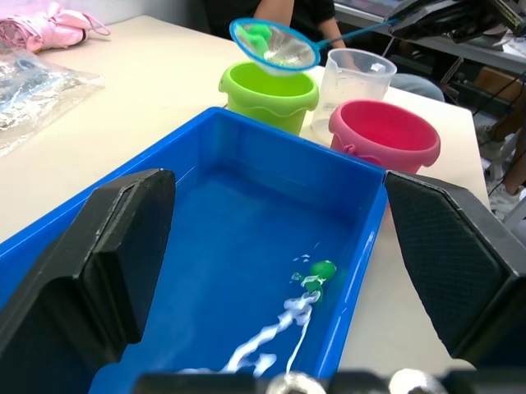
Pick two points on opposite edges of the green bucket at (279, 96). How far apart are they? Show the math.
Real span: about 10.8 cm
Endpoints: (223, 75), (313, 109)
Apparent span = sqrt((313 - 223)^2 + (109 - 75)^2) = 96 px
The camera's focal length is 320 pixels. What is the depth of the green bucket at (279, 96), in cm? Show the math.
Distance from the camera = focal length * real span / apparent span = 320 * 10.8 / 96 = 36.0 cm
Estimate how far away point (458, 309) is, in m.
0.066
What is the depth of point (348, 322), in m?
0.181
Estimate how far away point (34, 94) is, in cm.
42.3
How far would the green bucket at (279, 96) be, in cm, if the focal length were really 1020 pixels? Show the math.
Distance from the camera = focal length * real span / apparent span = 1020 * 10.8 / 96 = 114.8 cm
